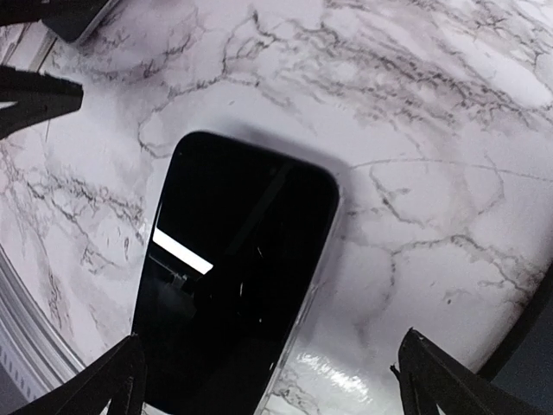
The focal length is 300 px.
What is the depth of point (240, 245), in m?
0.12
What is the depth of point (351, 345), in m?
0.13
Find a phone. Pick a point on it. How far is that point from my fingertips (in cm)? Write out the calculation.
Where the fingertips would meet: pixel (272, 356), depth ~ 9.4 cm
Phone: pixel (244, 222), depth ~ 11.7 cm
Forward = object depth - fingertip depth = 11.7 - 9.4 = 2.3 cm
Right of the fingertips ~ -1.1 cm
Down from the fingertips ~ -4.5 cm
Distance = sqrt(forward**2 + right**2 + down**2) = sqrt(2.3**2 + (-1.1)**2 + (-4.5)**2) = 5.2 cm
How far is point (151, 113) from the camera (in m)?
0.15
